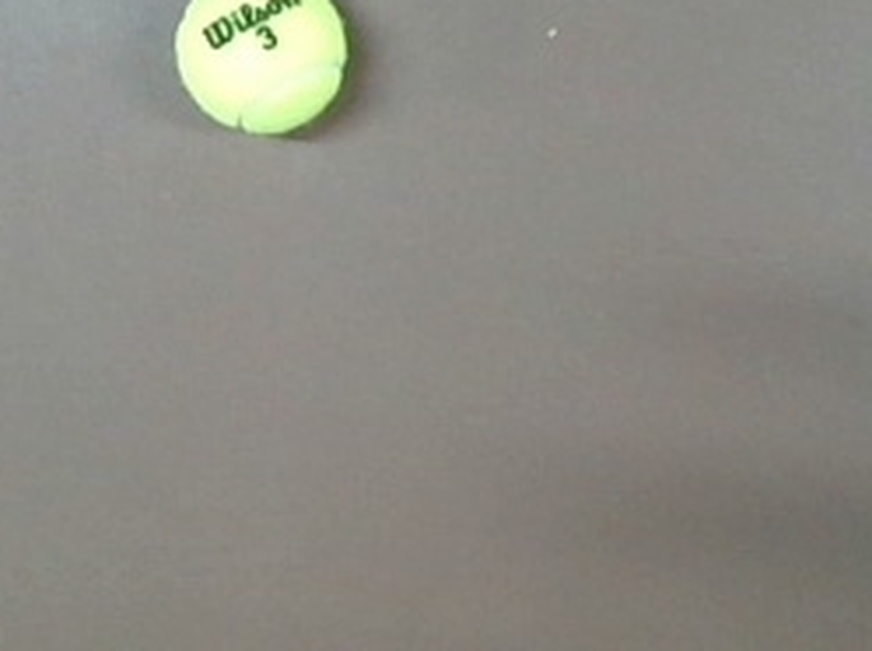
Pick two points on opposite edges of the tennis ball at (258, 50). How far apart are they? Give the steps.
True size ≈ 6.7 cm
Edges: (176, 50), (344, 50)
Size in the image = 344 - 176 = 168 px
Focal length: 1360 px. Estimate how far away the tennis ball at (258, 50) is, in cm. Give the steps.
Depth = focal length · true size / size in the image = 1360 · 6.7 / 168 = 54.2 cm
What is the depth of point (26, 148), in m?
0.597
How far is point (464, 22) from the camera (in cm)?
59.0
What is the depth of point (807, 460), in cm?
61.5
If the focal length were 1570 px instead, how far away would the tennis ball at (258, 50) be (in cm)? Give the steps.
Depth = focal length · true size / size in the image = 1570 · 6.7 / 168 = 62.6 cm
